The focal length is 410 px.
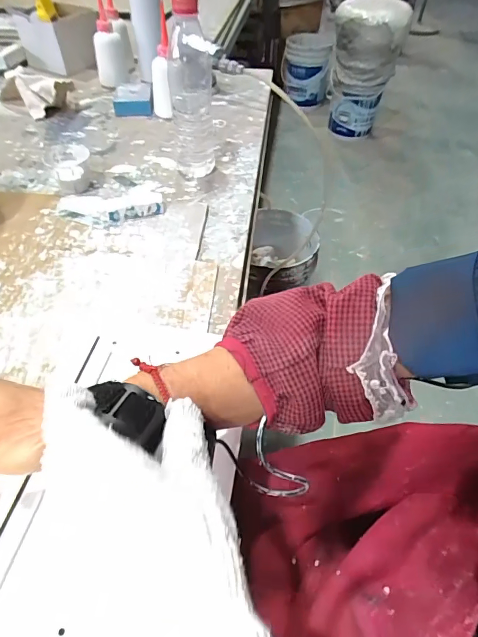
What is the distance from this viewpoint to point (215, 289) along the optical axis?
18.38 inches

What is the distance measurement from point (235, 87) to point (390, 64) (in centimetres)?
188.3

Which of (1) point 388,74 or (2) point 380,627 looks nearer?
(2) point 380,627

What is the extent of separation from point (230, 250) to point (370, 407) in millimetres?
304

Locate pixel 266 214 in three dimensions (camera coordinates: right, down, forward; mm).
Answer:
(92, -352, 1388)

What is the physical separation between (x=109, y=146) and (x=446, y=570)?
727 mm

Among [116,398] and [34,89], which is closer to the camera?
[116,398]

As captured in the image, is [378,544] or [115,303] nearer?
[378,544]

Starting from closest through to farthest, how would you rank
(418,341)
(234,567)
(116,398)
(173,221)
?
(234,567), (116,398), (418,341), (173,221)

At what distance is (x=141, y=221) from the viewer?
54.7 cm

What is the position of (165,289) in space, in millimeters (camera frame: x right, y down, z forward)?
(-84, -32, 459)

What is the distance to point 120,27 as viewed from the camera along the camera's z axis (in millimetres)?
842

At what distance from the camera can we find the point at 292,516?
385mm

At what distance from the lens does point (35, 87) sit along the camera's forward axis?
731 mm

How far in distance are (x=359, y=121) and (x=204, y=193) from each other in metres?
2.171

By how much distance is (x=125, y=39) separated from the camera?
873 mm

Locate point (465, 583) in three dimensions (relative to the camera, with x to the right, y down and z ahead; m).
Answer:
(0.139, 0.164, 0.249)

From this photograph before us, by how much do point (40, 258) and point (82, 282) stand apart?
0.075m

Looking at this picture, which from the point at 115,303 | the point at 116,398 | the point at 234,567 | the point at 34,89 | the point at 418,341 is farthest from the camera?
the point at 34,89

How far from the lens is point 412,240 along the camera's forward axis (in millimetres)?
1820

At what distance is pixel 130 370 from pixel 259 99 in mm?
708

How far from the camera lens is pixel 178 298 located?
1.487 feet

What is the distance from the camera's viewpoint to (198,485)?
0.634 ft
